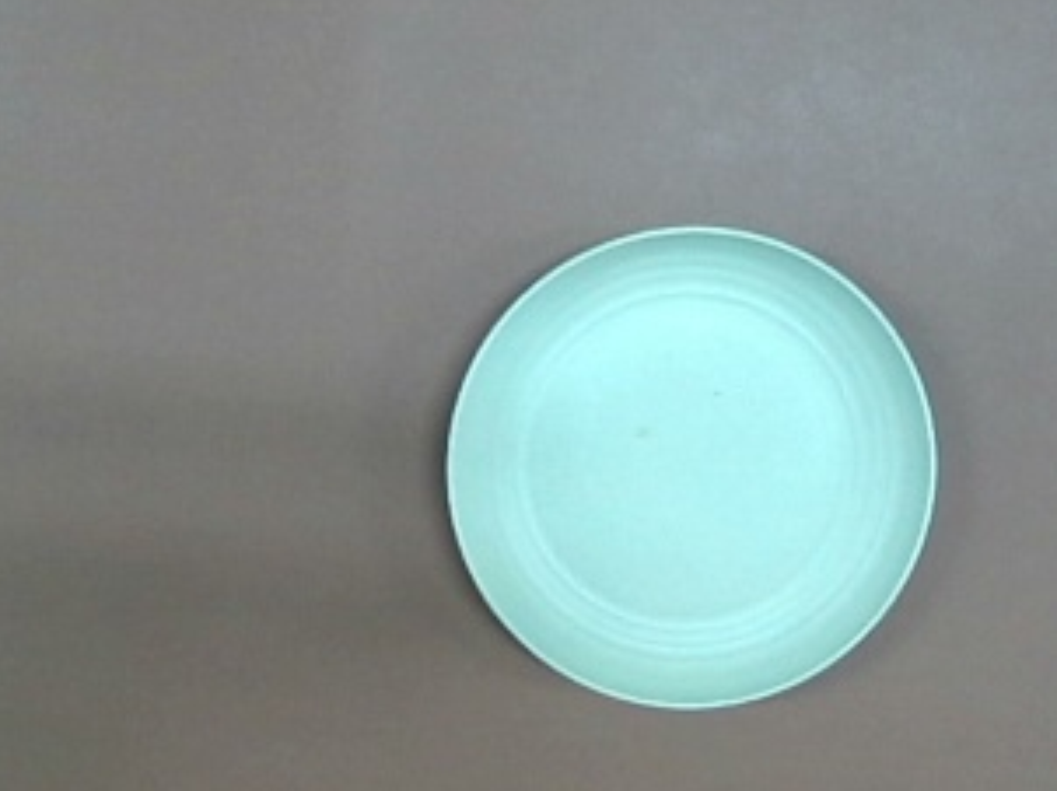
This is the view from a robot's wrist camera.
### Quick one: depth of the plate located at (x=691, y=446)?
~25.1 in

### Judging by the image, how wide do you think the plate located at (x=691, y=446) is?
~8.8 in

